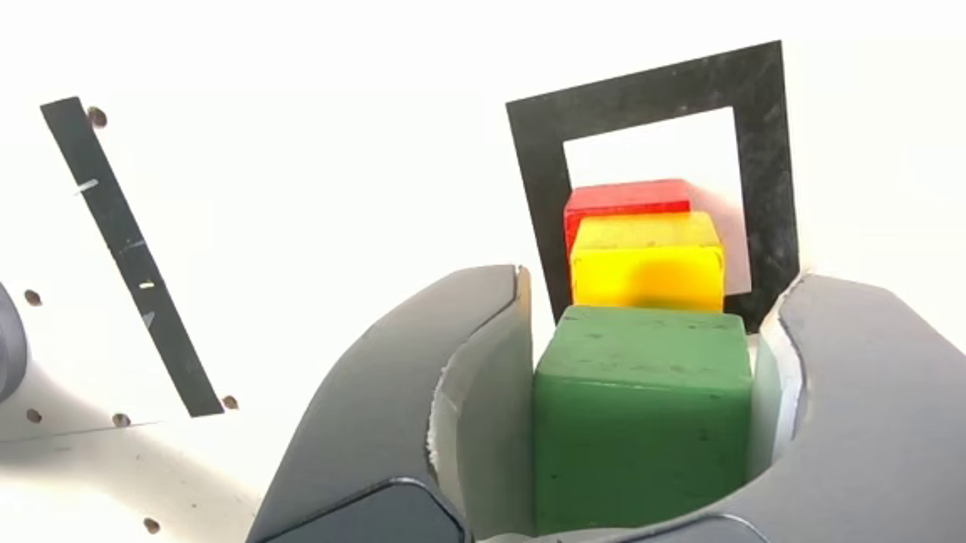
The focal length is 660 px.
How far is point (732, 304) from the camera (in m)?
0.259
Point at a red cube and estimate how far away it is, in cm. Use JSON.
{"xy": [624, 196], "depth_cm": 22.3}
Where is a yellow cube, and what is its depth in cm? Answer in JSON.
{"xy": [649, 263], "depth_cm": 17.7}
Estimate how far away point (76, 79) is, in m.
0.261
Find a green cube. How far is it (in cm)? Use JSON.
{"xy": [643, 413], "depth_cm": 11.2}
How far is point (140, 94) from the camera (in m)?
0.260
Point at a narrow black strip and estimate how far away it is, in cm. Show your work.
Pixel: (129, 260)
Endpoints: (59, 101), (211, 413)
Size in pixels = sqrt((211 - 59)^2 + (413 - 101)^2) = 347 px
Actual size ≈ 14.9 cm
Distance from the camera = focal length * actual size / size in pixels = 660 * 14.9 / 347 = 28.3 cm
